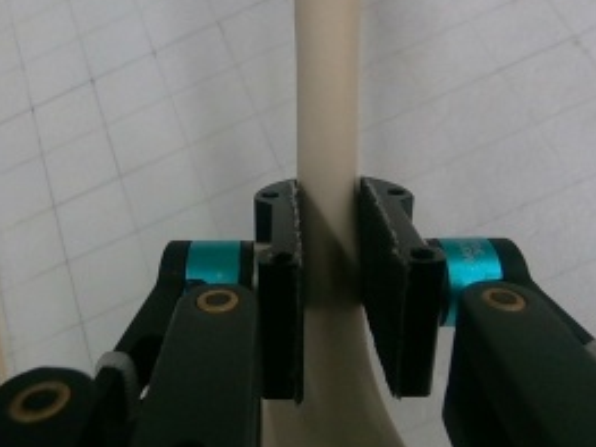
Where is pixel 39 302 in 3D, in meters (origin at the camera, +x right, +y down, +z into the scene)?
(-0.078, 0.024, 0.146)

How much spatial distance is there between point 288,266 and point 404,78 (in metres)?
0.10

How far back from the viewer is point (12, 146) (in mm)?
163

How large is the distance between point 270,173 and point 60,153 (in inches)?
2.85

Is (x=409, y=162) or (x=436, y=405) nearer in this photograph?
(x=436, y=405)

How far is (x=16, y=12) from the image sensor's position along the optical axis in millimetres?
179

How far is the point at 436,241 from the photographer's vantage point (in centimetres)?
8.6

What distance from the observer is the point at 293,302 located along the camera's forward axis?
0.08 meters

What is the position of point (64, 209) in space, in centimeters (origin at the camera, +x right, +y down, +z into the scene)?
(-7.4, -0.4, 15.3)

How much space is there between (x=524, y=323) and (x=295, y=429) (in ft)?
0.16

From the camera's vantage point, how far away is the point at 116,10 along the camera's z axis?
0.564 feet

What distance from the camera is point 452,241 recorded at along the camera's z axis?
8.5 cm

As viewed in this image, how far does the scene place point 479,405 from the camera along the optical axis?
0.215 ft

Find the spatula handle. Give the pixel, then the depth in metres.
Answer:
[327, 135], 0.101 metres

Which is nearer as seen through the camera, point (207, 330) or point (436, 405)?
point (207, 330)

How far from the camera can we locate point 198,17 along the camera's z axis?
0.17m

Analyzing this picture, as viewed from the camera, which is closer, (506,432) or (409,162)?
(506,432)

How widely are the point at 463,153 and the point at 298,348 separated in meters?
0.09
